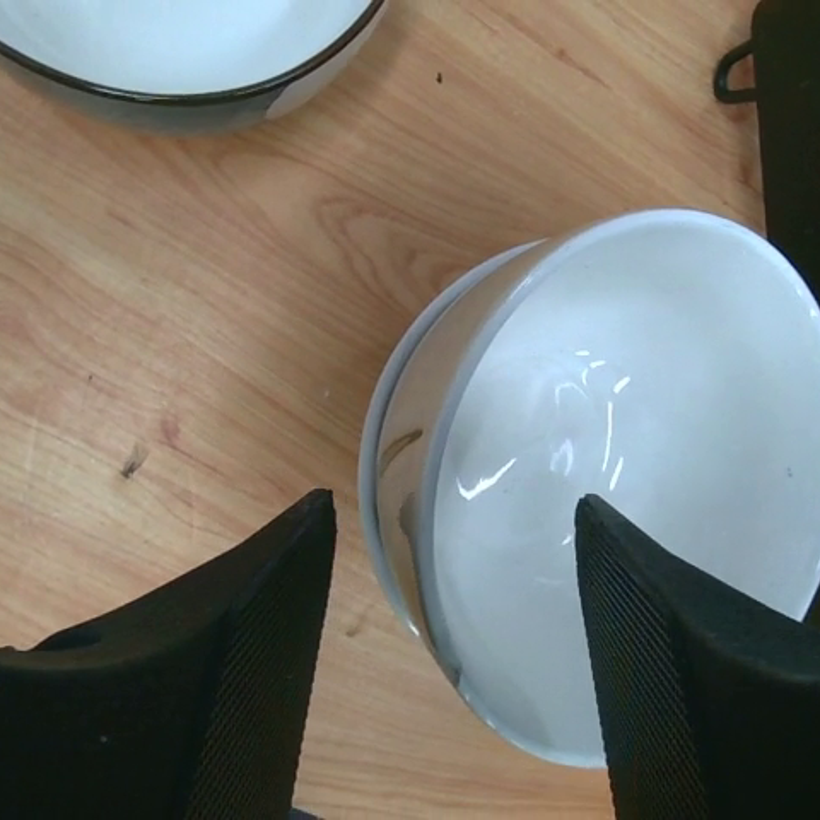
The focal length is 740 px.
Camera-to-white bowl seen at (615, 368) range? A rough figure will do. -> The white bowl seen at (615, 368) sits about 8 in away.
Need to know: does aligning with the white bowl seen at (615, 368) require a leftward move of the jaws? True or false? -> false
